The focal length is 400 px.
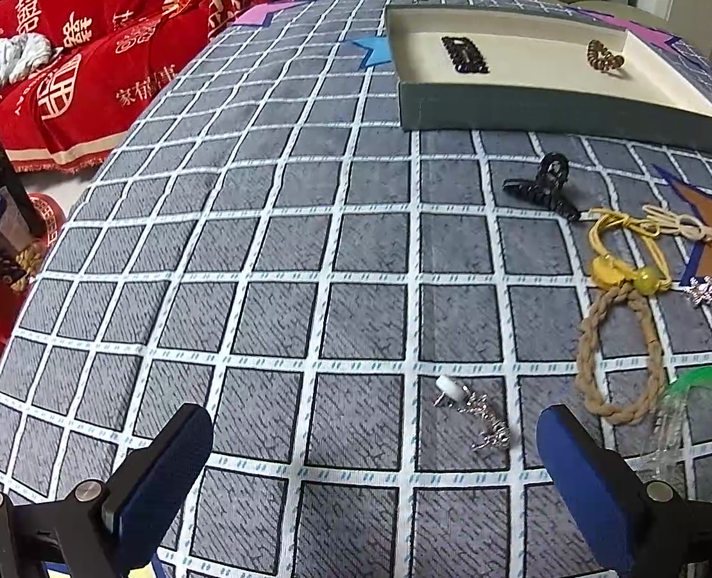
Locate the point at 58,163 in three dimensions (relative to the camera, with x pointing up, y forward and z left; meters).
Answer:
(0.486, 1.151, 1.154)

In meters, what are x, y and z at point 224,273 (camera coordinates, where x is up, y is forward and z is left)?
(0.007, 0.185, 0.064)

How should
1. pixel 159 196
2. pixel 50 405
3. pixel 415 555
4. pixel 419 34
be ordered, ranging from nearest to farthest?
pixel 415 555, pixel 50 405, pixel 159 196, pixel 419 34

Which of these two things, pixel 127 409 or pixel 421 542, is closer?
pixel 421 542

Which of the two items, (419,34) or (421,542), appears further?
(419,34)

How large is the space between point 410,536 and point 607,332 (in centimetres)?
11.5

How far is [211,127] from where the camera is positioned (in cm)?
27.0

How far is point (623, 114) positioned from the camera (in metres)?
0.205

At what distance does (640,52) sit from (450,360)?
42.4cm

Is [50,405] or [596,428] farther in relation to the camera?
[50,405]

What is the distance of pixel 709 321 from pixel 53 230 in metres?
0.851

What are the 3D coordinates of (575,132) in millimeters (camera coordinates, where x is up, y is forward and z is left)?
(108, 226, -149)

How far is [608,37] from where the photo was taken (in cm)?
31.5

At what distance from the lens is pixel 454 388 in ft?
0.432

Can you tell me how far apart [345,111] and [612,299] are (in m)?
0.209

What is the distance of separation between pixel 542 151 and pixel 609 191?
0.162ft

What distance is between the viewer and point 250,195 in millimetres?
216

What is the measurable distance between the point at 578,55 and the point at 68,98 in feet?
4.691

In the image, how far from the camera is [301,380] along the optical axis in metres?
0.150

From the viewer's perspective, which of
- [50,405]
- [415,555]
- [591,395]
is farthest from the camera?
[50,405]

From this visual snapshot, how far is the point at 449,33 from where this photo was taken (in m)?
0.343

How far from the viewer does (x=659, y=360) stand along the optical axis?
5.07 inches

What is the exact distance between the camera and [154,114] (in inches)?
11.88
